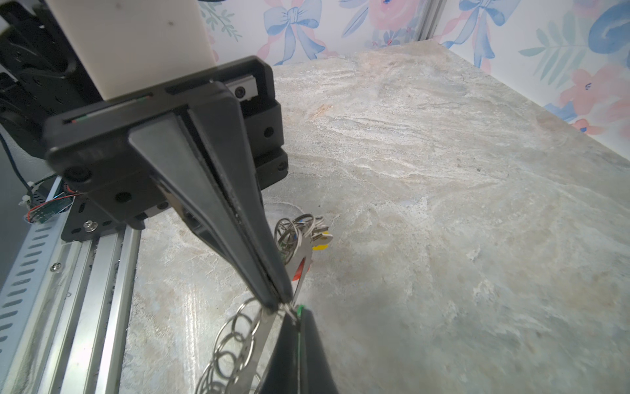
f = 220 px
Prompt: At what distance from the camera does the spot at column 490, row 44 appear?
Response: 50.1 cm

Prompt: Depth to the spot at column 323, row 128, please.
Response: 39.5 cm

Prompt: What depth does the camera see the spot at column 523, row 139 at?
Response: 36.4 cm

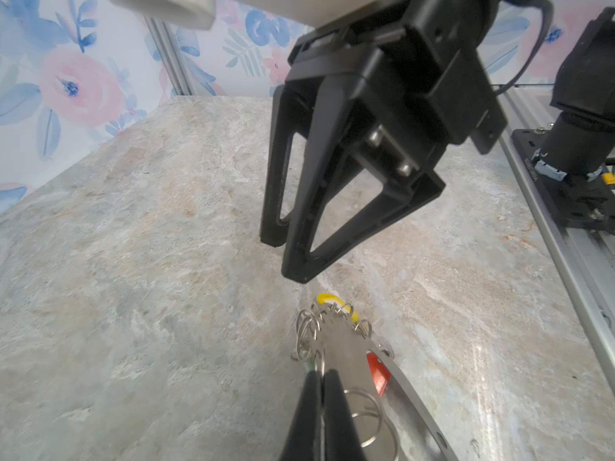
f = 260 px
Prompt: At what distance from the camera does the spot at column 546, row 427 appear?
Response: 16.0 cm

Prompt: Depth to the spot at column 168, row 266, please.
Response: 29.4 cm

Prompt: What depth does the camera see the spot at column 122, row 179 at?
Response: 42.9 cm

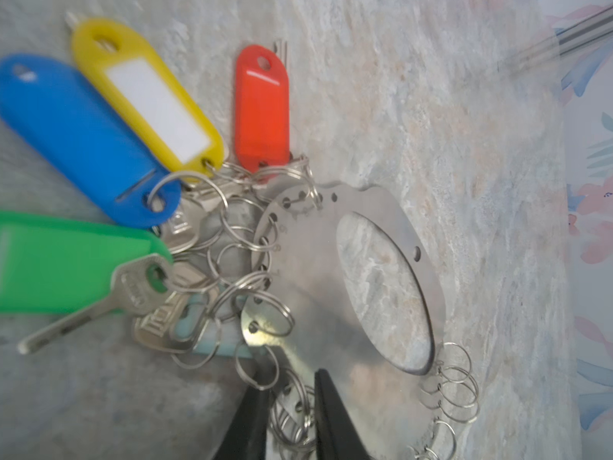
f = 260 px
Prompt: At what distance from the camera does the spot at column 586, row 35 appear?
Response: 49.5 cm

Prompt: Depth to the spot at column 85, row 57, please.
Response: 6.5 cm

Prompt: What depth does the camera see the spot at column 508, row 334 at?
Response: 26.2 cm

